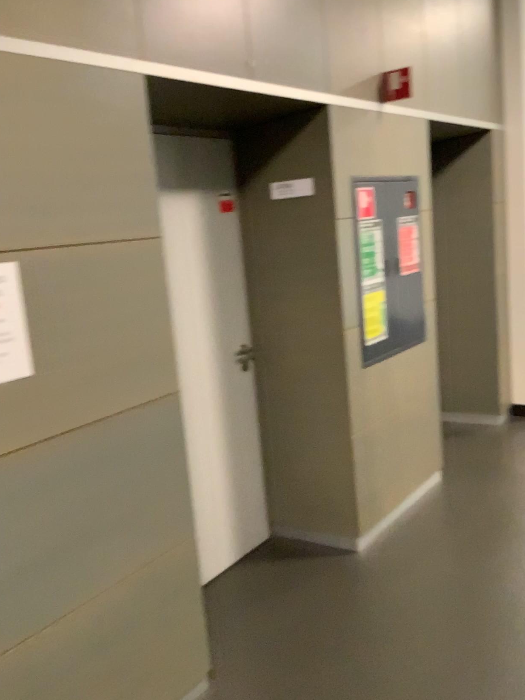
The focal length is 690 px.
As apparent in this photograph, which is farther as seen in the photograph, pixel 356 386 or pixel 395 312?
pixel 395 312

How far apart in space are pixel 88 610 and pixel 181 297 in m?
1.34

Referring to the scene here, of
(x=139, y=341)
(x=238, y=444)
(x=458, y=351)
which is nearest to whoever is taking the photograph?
(x=139, y=341)

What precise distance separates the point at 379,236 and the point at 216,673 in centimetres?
204

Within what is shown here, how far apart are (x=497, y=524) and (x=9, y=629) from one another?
248cm

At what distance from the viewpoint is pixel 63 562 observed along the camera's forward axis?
1904 millimetres

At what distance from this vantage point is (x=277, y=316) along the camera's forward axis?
3.33 meters

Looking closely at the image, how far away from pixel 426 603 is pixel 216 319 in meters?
1.51

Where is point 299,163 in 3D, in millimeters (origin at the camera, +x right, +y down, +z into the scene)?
(167, -848, 3091)

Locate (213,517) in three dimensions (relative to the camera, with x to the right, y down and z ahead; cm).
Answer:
(-22, 76, 315)

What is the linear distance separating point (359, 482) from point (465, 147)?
2637mm

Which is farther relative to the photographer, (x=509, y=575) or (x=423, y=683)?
(x=509, y=575)

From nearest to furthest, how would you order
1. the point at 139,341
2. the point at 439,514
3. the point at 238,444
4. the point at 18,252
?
1. the point at 18,252
2. the point at 139,341
3. the point at 238,444
4. the point at 439,514

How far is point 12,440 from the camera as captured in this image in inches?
69.2

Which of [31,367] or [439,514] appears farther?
[439,514]

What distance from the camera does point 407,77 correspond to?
3456mm

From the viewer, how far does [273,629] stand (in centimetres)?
276

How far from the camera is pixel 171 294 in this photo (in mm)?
2853

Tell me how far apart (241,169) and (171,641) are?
2.04 m

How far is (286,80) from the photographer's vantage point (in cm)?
265

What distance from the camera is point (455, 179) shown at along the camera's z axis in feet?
15.6

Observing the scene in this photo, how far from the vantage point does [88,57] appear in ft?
6.16

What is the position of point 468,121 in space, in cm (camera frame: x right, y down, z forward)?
(127, -140, 416)
